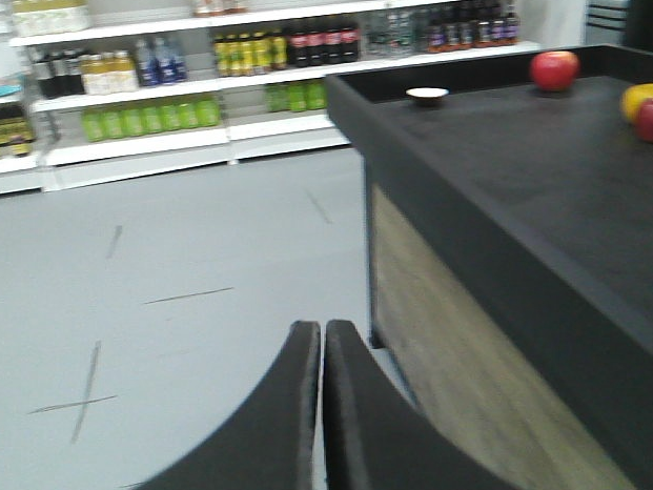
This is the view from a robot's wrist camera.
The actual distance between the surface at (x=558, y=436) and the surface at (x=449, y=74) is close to 0.867 m.
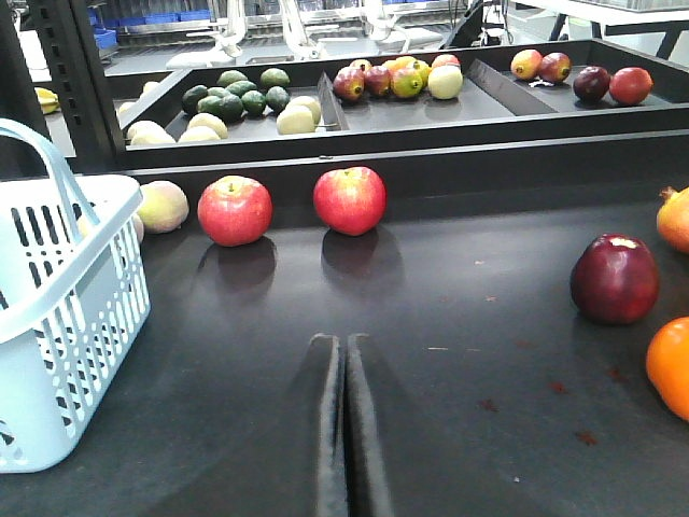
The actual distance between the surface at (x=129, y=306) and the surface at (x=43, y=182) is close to 0.166 m.
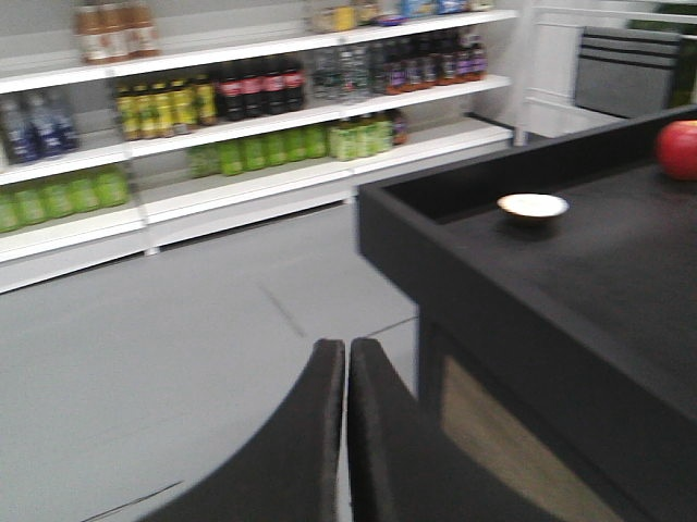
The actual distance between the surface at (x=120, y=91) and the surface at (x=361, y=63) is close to 1.047 m.
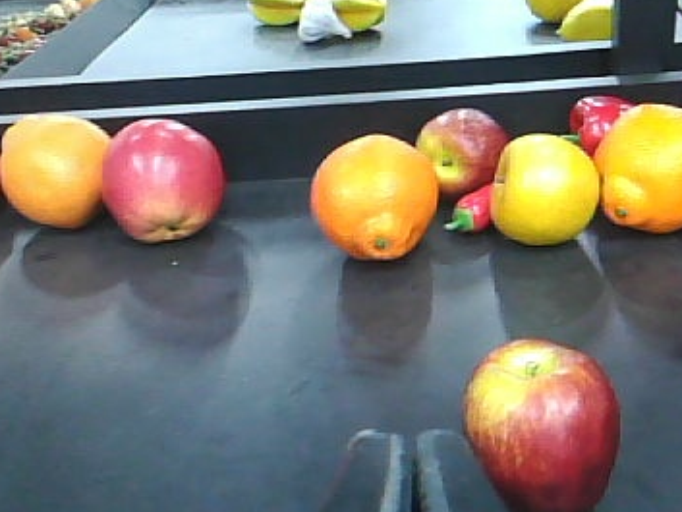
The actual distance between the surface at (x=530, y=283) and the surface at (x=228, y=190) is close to 0.328 m.
